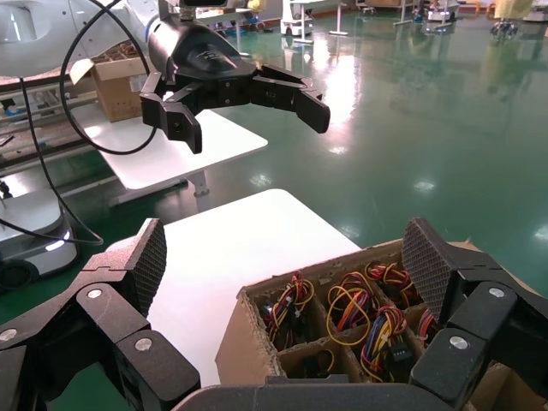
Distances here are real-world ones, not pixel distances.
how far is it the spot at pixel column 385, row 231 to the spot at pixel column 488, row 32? 16.6 ft
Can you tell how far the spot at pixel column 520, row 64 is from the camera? 13.8 ft
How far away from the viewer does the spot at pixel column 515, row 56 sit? 14.7 ft
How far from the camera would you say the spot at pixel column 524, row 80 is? 12.4 ft
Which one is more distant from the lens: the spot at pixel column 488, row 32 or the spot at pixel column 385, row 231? The spot at pixel column 488, row 32
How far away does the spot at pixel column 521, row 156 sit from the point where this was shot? 8.3 ft
